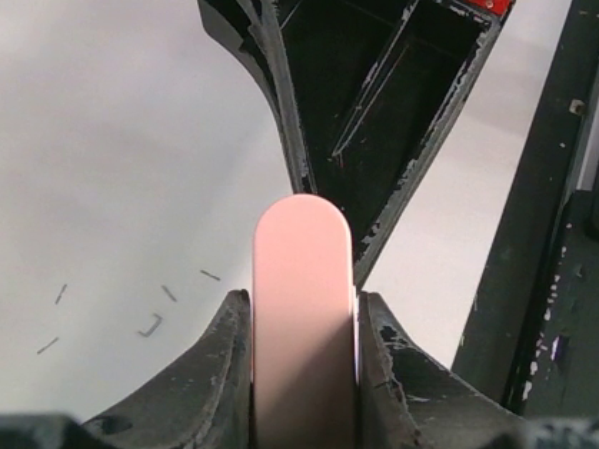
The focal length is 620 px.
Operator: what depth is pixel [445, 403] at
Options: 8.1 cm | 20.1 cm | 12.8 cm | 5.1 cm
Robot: 8.1 cm
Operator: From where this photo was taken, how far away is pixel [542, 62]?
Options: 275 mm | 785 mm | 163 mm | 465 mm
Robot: 465 mm
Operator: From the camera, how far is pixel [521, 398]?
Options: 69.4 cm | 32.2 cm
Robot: 32.2 cm
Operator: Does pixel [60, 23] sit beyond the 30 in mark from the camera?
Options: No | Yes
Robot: No
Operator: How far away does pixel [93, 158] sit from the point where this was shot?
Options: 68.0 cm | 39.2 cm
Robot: 39.2 cm
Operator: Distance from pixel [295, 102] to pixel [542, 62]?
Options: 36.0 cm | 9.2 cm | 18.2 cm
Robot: 36.0 cm
